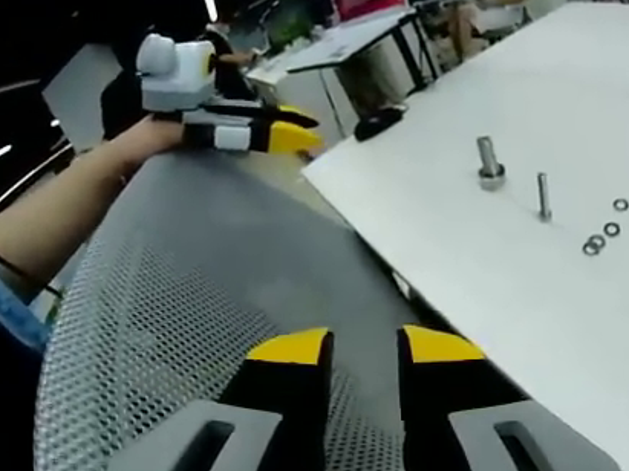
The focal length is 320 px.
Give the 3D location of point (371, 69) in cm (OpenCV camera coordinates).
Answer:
(41.2, -124.0, 217.2)

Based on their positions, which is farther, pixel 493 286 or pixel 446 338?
pixel 493 286

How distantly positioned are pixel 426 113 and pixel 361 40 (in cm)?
24.9

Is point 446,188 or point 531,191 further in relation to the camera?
point 446,188

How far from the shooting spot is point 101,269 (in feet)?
0.485

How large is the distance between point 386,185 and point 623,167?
352 millimetres

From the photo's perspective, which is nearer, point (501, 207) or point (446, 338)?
point (446, 338)

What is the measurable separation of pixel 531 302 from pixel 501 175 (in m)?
0.179

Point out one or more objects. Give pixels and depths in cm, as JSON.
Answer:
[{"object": "stud", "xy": [490, 164], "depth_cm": 34.6}, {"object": "bolt", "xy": [544, 196], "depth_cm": 27.0}, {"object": "washers", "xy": [609, 230], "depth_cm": 22.6}]

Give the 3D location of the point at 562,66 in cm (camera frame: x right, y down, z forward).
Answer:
(50.8, -33.3, 45.2)

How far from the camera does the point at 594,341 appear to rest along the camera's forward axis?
0.588 ft

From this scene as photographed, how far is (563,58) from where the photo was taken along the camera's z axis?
1.534 feet

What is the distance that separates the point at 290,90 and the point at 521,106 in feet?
6.844

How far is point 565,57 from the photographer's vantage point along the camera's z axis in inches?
18.46

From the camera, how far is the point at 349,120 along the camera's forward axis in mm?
2363

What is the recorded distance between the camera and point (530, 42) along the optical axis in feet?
1.967

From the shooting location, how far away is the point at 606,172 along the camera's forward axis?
26.5 centimetres

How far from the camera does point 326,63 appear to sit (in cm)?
66.5
